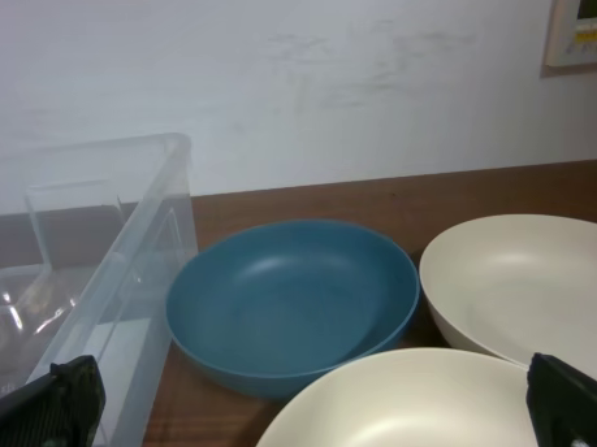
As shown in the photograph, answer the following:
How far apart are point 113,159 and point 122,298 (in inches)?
9.21

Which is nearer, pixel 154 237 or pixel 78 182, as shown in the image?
pixel 154 237

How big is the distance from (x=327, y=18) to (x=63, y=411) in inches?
20.84

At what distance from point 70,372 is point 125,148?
380mm

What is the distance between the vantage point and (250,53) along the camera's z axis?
0.538 meters

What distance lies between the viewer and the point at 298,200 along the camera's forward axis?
579 millimetres

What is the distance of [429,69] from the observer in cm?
54.6

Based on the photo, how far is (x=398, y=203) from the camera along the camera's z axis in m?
0.545

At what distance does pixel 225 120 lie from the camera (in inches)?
22.73

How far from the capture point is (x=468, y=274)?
0.380m

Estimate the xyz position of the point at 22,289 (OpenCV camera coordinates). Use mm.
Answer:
(-291, 70, 448)

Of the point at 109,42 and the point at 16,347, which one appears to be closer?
the point at 16,347

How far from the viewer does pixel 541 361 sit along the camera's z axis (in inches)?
3.37

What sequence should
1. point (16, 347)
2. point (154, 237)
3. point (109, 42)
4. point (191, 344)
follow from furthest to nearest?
point (109, 42) → point (16, 347) → point (191, 344) → point (154, 237)

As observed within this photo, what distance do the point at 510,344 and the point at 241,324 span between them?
0.218 meters

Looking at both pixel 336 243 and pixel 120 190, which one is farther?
pixel 120 190

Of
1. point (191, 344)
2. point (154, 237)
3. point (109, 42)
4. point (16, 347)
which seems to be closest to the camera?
point (154, 237)

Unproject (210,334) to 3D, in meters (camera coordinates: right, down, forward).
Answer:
(-0.073, 0.093, 0.352)

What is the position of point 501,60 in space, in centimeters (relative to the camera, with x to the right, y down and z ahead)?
(26.4, -21.2, 54.0)

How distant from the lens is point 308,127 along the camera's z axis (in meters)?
0.583

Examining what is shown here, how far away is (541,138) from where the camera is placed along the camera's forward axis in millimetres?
589

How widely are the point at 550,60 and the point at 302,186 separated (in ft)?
1.203

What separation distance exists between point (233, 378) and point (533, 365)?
213 mm
